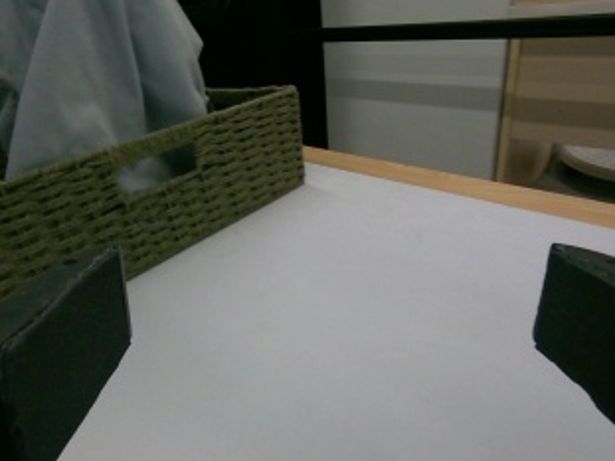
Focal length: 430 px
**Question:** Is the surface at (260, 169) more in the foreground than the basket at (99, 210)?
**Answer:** no

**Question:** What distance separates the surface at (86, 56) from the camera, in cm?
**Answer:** roughly 33.4 cm

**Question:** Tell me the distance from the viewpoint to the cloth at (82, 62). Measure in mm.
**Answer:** roughly 332 mm

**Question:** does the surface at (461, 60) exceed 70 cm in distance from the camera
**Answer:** yes

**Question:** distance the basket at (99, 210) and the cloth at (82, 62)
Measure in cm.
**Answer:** roughly 11.9 cm

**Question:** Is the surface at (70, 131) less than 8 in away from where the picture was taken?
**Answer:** no

